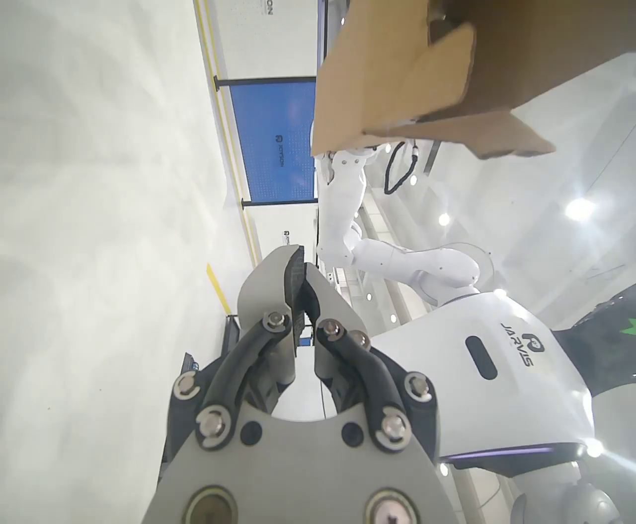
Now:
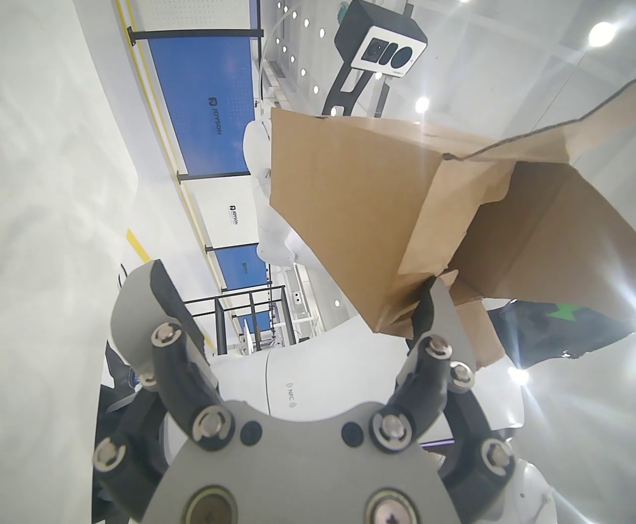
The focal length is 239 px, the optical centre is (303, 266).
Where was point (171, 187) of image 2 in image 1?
[235, 212]
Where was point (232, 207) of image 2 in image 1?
[286, 232]
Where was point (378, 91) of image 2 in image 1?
hidden
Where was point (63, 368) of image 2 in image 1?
[170, 312]
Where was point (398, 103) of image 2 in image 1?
hidden
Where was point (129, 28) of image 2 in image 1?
[215, 76]
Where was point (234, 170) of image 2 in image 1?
[291, 199]
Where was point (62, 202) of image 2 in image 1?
[185, 190]
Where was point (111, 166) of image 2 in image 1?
[212, 174]
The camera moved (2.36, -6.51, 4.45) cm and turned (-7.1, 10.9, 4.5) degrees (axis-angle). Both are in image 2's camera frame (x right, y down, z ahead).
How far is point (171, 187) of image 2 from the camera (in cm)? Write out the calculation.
Match in image 1: (235, 212)
Lens distortion: small
With the camera's turn undone = (235, 212) rotated by (7.1, -10.9, -4.5) degrees = (173, 182)
Parallax in y = 182 - 187 = -5 px, too small to triangulate
Depth ≈ 267.9 cm
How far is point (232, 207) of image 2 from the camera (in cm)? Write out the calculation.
Match in image 1: (286, 232)
Lens distortion: small
With the camera's turn undone = (286, 232) rotated by (7.1, -10.9, -4.5) degrees = (234, 203)
Parallax in y = 203 - 207 = -4 px, too small to triangulate
Depth ≈ 351.8 cm
